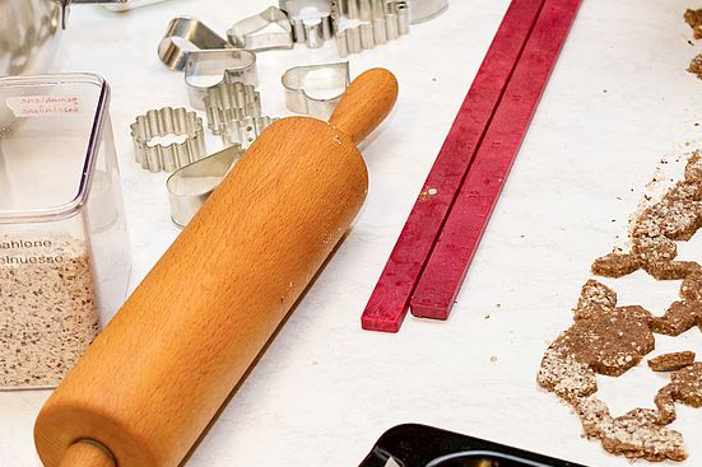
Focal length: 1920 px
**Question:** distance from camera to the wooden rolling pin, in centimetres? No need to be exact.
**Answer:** 97 cm

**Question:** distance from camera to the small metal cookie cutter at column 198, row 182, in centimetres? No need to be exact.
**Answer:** 115 cm

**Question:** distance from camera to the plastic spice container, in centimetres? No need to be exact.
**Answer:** 97 cm

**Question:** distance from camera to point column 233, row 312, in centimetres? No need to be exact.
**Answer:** 99 cm

